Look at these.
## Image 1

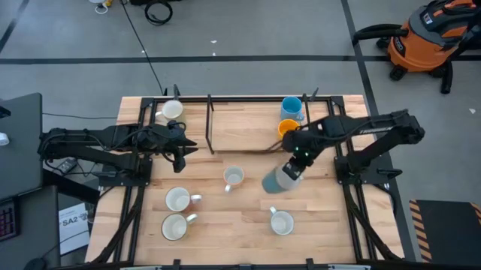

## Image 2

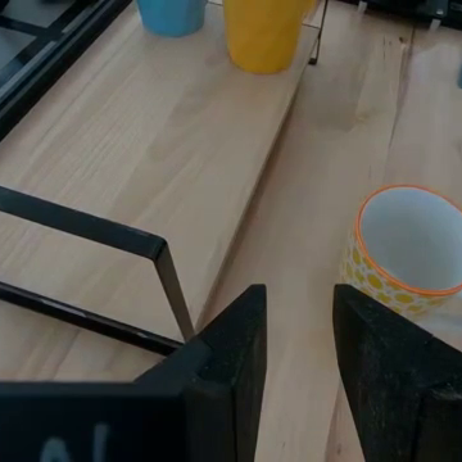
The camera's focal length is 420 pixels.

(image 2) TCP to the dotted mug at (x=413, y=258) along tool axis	19.5 cm.
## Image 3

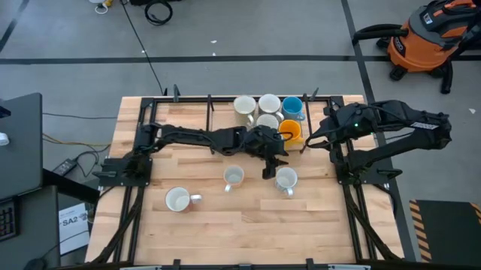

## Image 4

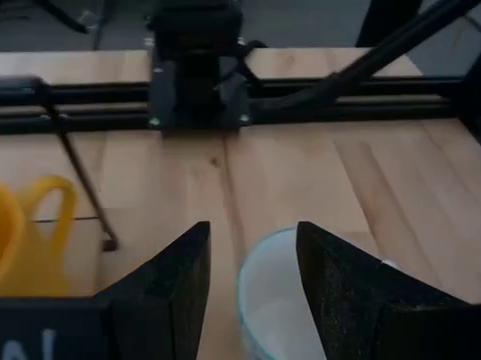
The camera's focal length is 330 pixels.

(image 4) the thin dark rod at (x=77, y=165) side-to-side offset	Left 11.7 cm.
